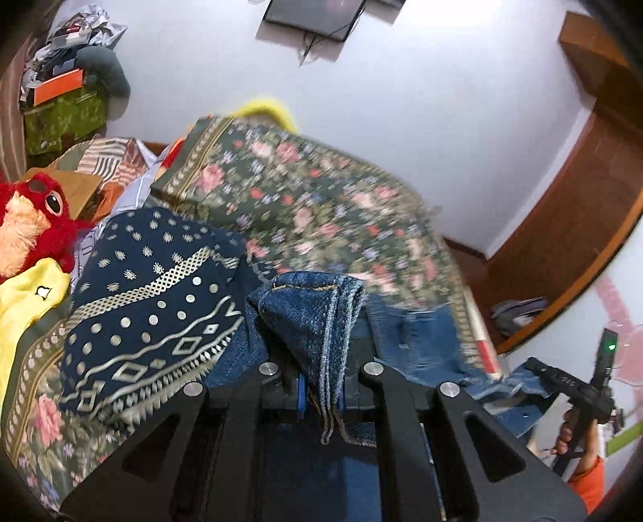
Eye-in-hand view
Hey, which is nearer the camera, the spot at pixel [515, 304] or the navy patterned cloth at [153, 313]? navy patterned cloth at [153, 313]
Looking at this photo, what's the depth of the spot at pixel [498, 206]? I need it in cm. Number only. 152.2
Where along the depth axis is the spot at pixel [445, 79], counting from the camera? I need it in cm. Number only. 88.7
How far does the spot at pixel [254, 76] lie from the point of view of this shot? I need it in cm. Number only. 86.8
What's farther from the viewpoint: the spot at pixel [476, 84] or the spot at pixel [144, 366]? spot at pixel [476, 84]
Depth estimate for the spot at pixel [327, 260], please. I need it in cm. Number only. 39.6
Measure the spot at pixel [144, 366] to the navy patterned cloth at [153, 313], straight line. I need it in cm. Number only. 4.2
